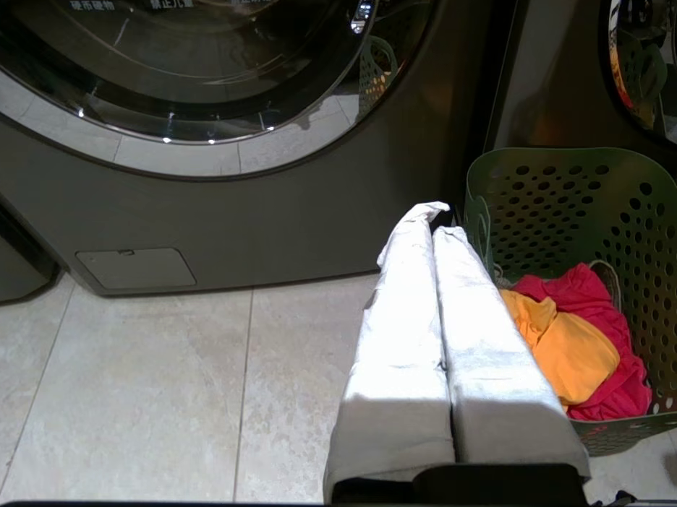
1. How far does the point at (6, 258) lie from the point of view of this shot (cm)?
about 82.4 cm
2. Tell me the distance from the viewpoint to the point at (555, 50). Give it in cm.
about 52.8 cm
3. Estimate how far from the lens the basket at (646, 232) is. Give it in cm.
about 62.1 cm
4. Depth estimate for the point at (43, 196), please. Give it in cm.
about 67.4 cm
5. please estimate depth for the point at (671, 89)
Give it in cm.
about 53.6 cm
